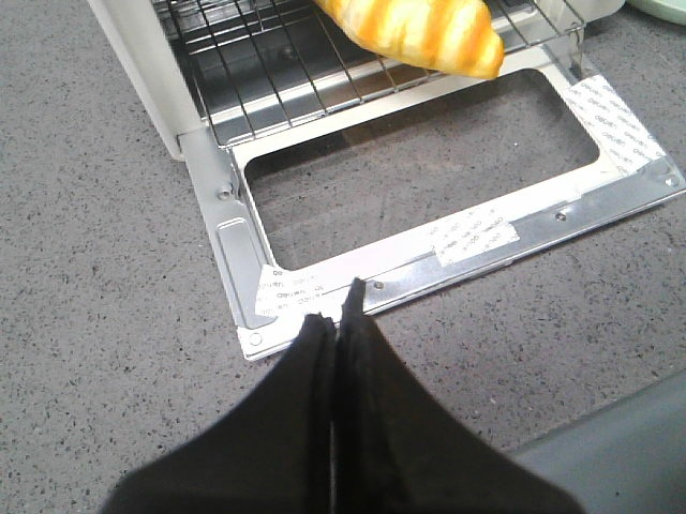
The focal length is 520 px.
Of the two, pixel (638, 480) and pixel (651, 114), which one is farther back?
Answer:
It would be pixel (651, 114).
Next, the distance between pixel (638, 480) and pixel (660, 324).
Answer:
It's about 9.2 cm.
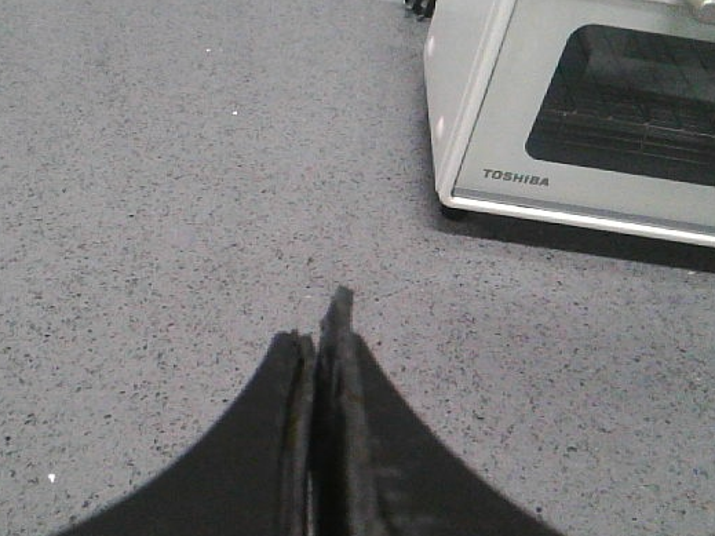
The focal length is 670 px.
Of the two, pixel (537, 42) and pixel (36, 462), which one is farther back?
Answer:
It would be pixel (537, 42).
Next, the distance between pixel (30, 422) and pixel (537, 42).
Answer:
It's about 30.9 cm.
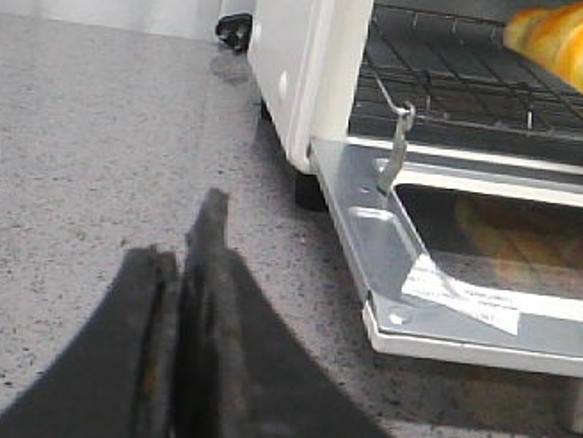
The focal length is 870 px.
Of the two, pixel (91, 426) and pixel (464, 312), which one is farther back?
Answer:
It would be pixel (464, 312).
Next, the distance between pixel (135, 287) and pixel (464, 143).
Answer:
It's about 36.8 cm.
